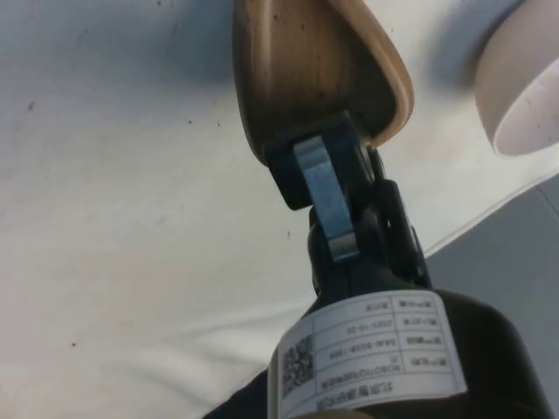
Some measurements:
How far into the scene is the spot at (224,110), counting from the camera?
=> 28.4 cm.
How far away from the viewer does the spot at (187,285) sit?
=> 45.3 cm.
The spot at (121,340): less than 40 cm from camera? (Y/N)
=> N.
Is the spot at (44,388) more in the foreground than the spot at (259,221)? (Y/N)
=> N.
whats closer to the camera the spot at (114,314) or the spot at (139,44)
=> The spot at (139,44).
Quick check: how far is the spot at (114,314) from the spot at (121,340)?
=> 6.4 cm.
